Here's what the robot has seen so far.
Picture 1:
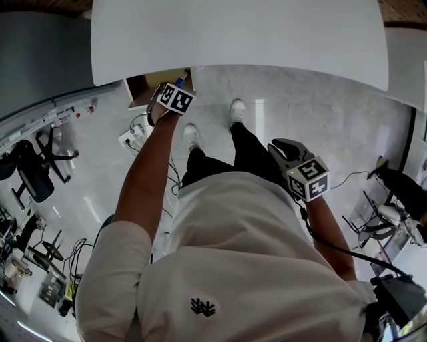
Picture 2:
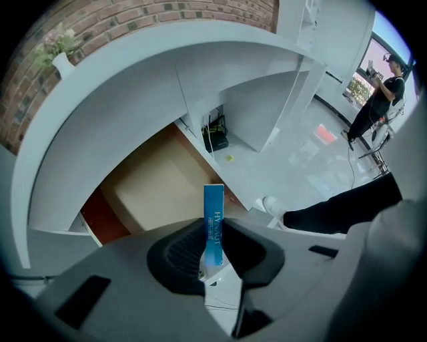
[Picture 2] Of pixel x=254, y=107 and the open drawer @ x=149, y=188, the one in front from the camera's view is the open drawer @ x=149, y=188.
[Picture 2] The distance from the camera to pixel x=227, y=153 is 951 millimeters.
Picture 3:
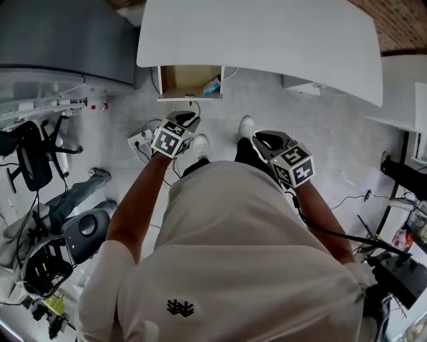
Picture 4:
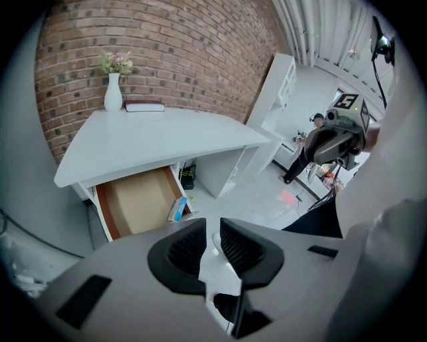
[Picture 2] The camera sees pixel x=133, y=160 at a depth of 253 millimeters.
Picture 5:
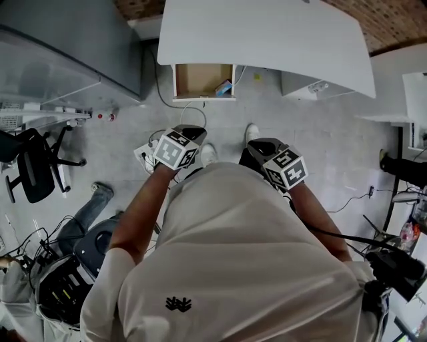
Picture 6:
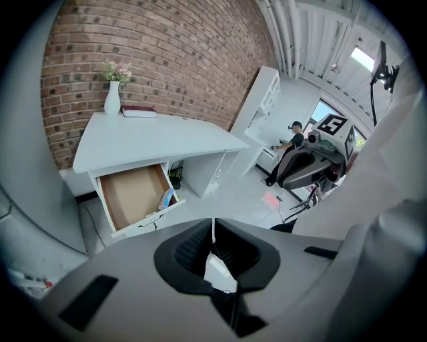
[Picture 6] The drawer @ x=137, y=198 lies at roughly 441 millimeters from the camera.
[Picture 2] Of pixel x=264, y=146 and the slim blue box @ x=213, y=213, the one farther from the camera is pixel x=264, y=146.
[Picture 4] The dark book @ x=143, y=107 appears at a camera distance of 485 millimeters.
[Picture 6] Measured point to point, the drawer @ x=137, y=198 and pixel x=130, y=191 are 50 millimeters apart.
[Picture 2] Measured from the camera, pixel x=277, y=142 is 970 millimeters away.
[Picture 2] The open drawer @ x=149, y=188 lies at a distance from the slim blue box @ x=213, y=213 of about 238 millimeters.
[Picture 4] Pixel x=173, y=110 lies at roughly 686 millimeters from the camera.
